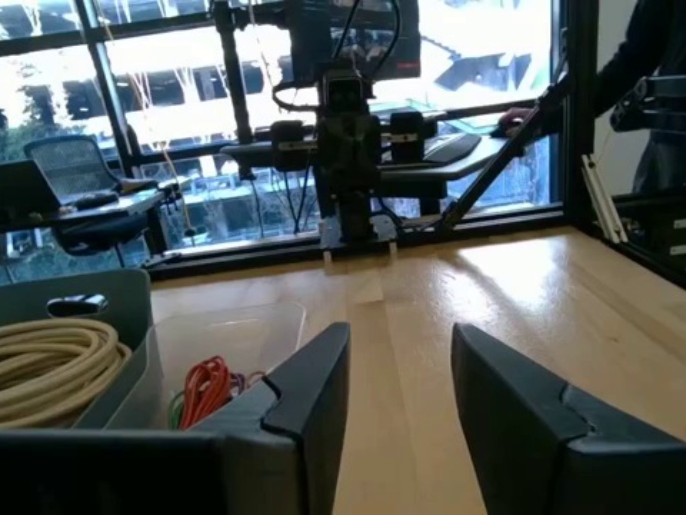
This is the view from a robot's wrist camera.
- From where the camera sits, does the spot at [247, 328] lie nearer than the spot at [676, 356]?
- no
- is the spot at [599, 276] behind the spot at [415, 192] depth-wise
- no
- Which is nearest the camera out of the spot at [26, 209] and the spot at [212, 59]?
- the spot at [26, 209]
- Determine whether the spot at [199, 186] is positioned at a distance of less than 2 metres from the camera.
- no
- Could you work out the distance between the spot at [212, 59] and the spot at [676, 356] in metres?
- 3.457 metres
